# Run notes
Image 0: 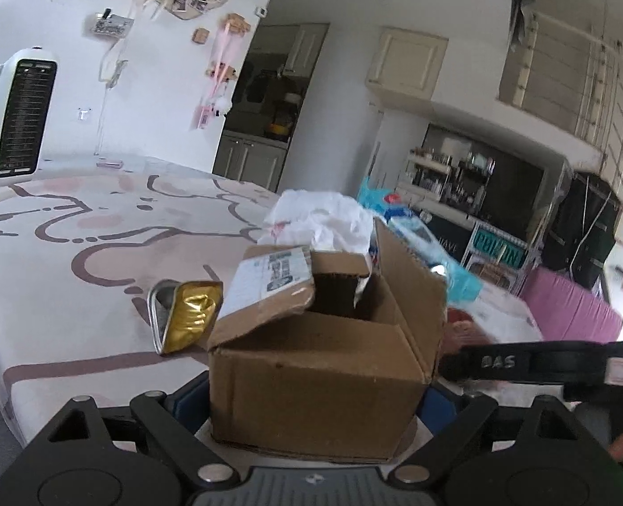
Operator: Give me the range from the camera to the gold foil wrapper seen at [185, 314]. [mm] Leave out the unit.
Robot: 177
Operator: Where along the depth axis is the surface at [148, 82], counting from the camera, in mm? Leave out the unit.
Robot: 946
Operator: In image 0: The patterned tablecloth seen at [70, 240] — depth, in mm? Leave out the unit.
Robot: 257
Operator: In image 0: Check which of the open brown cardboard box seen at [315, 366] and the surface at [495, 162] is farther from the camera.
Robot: surface at [495, 162]
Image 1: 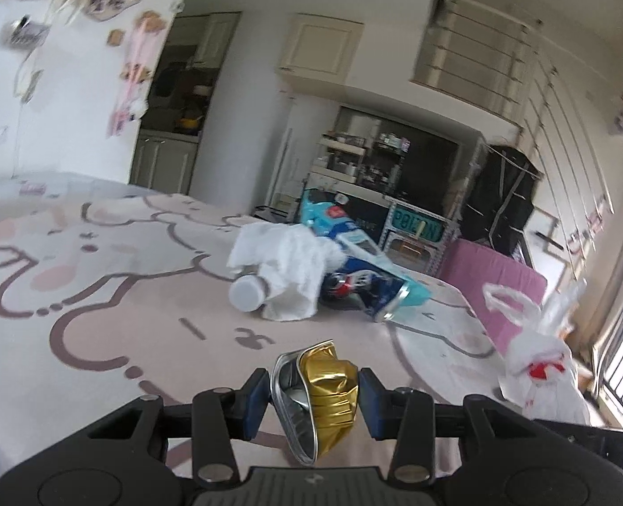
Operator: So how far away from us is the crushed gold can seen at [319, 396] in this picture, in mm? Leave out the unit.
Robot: 127
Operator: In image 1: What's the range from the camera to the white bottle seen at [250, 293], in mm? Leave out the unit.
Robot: 300
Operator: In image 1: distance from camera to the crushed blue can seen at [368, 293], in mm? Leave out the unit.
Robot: 373
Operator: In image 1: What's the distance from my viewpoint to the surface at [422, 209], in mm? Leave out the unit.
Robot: 2026
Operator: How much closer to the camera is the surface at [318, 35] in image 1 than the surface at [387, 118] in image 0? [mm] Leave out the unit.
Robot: 581
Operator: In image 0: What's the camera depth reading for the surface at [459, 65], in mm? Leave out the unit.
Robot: 1729
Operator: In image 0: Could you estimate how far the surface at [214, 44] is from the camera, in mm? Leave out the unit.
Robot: 1095
